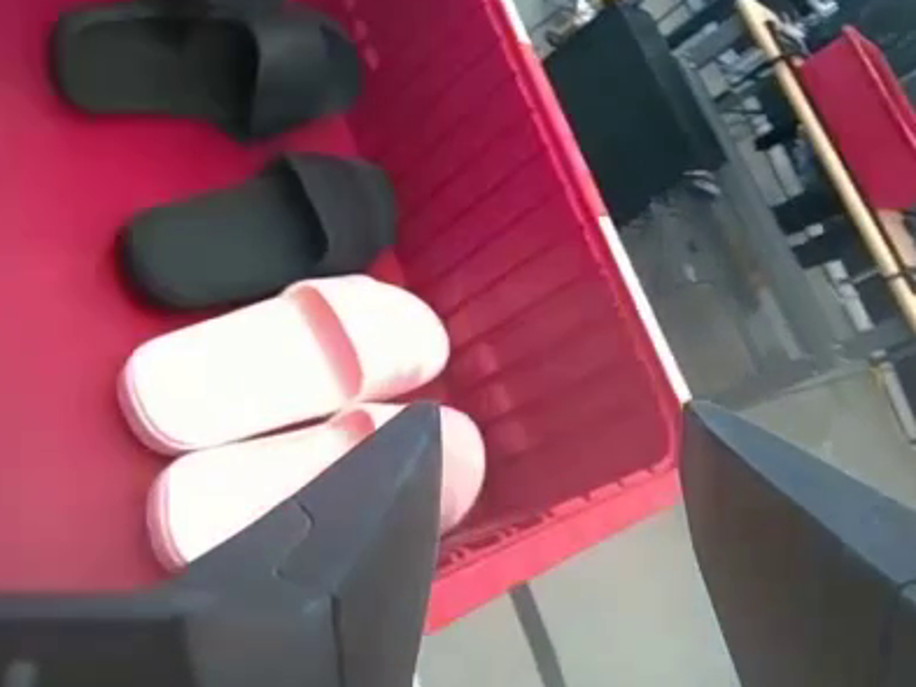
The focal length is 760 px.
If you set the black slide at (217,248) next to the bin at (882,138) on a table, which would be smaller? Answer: black slide
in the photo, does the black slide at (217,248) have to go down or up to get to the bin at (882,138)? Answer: up
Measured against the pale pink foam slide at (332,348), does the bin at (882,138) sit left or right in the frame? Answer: right
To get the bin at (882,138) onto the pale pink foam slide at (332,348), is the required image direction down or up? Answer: down
